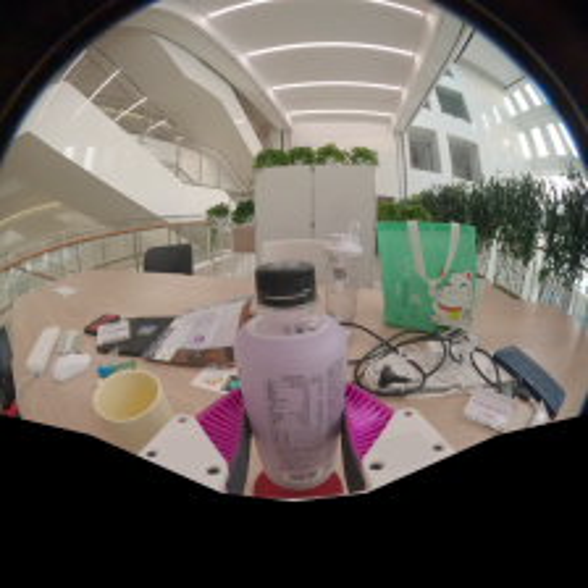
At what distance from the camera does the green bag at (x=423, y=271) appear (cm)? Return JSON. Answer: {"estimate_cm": 45.5}
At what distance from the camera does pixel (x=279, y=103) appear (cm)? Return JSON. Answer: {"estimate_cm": 485.4}
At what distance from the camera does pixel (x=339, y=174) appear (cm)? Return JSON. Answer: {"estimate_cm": 251.1}
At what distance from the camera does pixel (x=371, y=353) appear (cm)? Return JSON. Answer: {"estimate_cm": 40.1}
